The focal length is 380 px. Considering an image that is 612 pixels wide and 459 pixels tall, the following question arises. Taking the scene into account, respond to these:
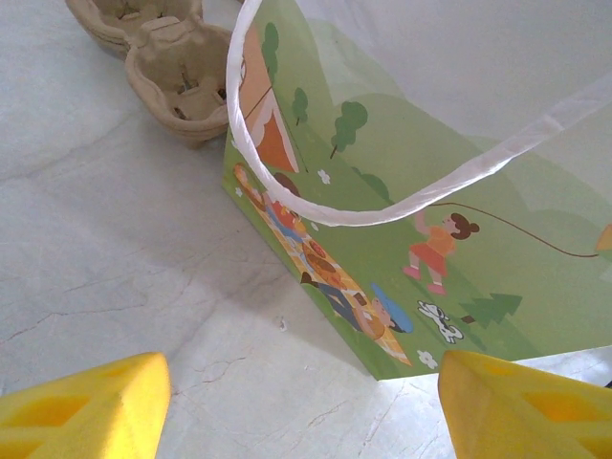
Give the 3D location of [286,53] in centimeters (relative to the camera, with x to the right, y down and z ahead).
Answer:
(-0.6, -7.2, 15.2)

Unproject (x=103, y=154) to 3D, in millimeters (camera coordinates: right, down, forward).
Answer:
(-168, -65, 318)

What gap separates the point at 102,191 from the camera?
30.4 cm

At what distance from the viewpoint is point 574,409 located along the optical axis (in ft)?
0.22

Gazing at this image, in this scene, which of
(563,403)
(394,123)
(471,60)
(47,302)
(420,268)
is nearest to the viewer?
(563,403)

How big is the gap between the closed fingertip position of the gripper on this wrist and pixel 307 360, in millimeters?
202

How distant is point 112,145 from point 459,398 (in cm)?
33.0

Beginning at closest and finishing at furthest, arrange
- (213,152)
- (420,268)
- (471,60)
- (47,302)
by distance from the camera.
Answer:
(471,60) < (420,268) < (47,302) < (213,152)

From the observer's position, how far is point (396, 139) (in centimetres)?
12.6

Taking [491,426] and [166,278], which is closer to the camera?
[491,426]

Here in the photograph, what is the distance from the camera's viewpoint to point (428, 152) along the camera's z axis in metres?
0.12

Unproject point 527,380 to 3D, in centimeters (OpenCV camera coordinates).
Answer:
(4.5, 2.9, 7.3)

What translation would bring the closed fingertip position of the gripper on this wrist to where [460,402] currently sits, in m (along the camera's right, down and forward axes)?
(0.035, 0.003, -0.010)

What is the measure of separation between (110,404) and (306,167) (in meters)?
0.13

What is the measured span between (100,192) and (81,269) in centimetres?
6.6

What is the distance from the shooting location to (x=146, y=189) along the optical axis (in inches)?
12.33

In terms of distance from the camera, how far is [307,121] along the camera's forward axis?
0.16 m

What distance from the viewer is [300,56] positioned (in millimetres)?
146

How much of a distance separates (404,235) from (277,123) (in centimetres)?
8.0

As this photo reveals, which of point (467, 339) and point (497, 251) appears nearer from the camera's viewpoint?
point (497, 251)

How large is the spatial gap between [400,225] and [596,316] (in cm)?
7.1

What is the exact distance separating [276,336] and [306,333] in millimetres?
24

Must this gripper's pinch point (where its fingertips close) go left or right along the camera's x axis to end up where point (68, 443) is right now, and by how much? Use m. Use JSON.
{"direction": "left", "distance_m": 0.036}

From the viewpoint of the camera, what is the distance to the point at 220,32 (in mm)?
331

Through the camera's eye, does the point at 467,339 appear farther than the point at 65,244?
No

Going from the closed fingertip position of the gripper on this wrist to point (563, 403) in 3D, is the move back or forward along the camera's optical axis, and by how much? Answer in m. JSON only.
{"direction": "back", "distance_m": 0.023}

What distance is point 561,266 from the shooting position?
10.8cm
